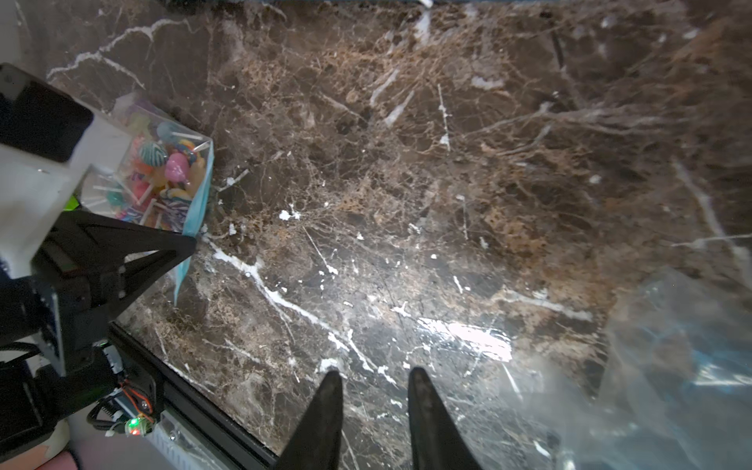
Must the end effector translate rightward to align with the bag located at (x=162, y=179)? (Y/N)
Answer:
N
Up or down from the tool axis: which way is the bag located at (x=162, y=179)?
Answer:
up
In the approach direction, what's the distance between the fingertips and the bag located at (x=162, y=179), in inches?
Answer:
6.6
